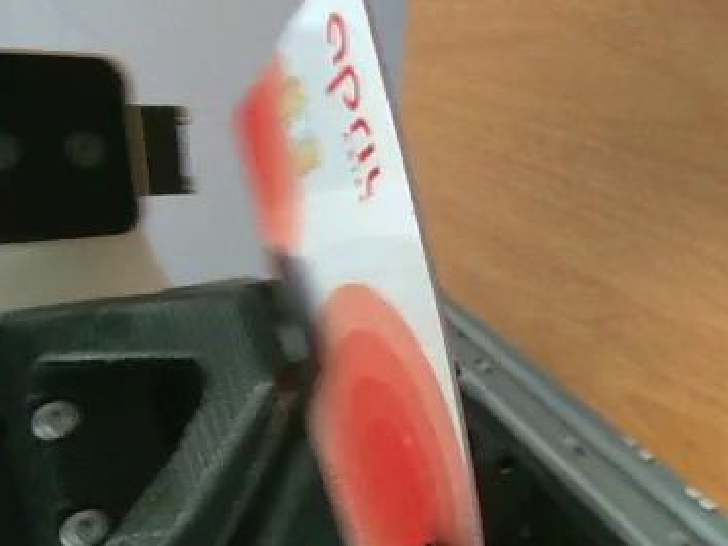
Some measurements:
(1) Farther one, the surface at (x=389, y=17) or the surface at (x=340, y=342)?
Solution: the surface at (x=389, y=17)
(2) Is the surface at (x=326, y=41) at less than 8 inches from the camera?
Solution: yes
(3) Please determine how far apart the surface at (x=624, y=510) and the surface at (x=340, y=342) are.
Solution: 10.7 inches
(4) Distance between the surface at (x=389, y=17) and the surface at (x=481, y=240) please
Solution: 9.5 inches
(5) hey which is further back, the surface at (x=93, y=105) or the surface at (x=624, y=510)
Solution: the surface at (x=624, y=510)
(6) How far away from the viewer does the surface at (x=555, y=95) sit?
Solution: 14.7 inches
